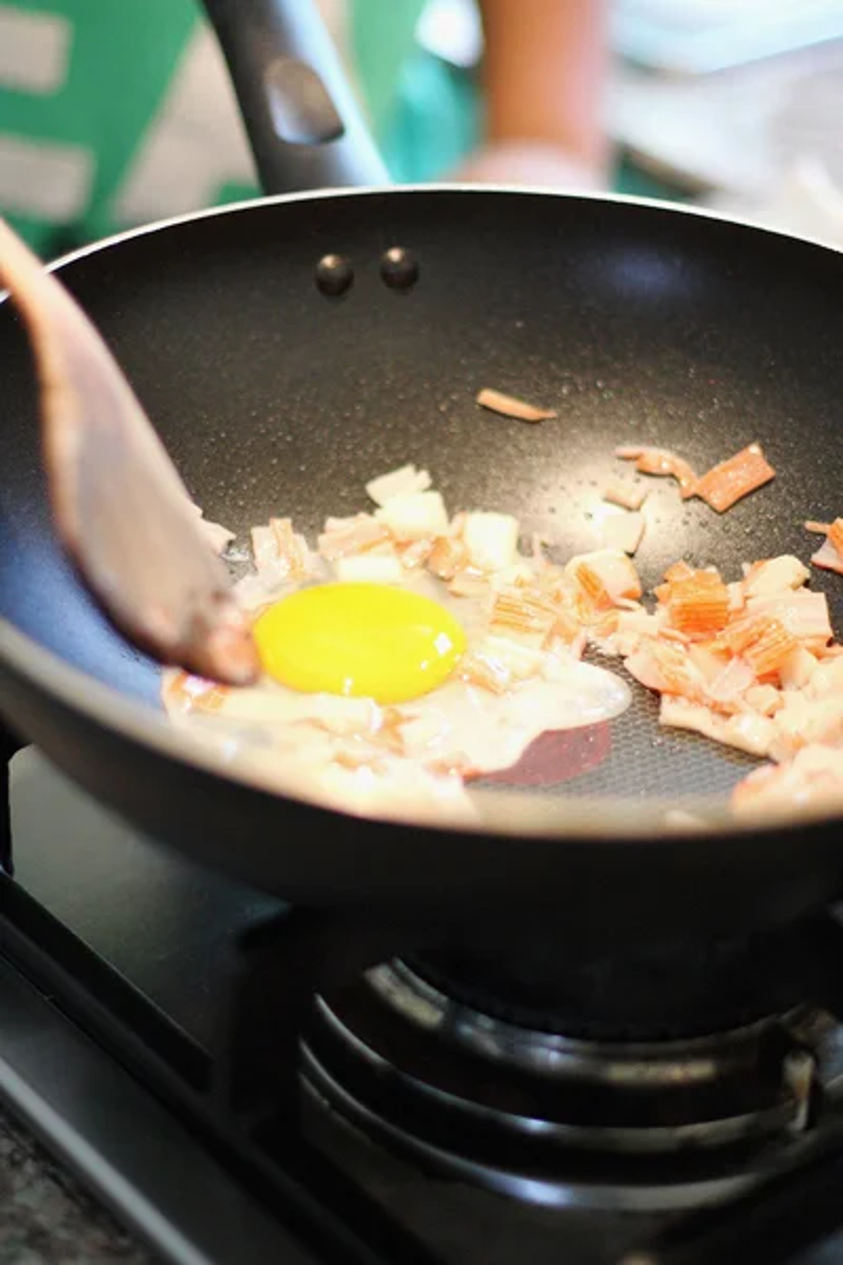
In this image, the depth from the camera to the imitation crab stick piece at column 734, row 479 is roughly 52.0 cm.
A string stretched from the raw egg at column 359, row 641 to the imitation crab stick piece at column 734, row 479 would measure 10.0 cm.
